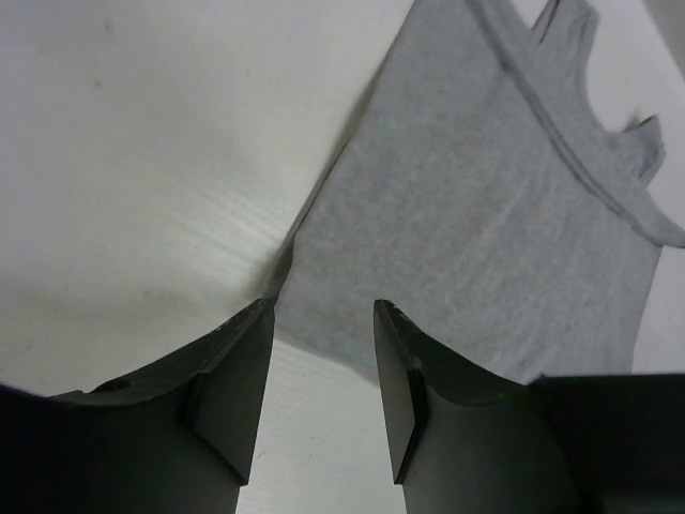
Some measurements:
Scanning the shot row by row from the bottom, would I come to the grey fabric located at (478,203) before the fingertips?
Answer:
No
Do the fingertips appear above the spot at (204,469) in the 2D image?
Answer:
Yes
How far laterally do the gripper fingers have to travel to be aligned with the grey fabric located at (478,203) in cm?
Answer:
right: 10.6
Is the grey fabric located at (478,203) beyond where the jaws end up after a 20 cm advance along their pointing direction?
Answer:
No
